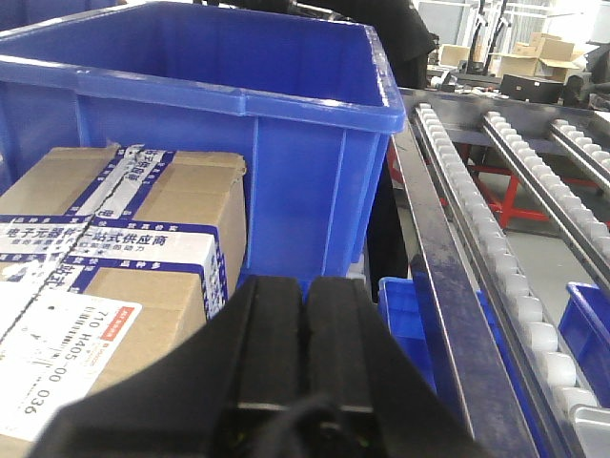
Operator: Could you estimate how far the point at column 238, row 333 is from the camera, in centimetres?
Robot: about 8.9 centimeters
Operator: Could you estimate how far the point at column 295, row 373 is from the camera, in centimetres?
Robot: about 8.2 centimeters
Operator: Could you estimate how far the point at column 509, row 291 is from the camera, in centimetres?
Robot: about 44.2 centimeters
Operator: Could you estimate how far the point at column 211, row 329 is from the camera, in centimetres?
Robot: about 9.1 centimeters
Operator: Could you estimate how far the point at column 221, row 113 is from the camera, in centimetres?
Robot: about 35.2 centimeters
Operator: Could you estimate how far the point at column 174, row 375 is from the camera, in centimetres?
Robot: about 7.5 centimeters
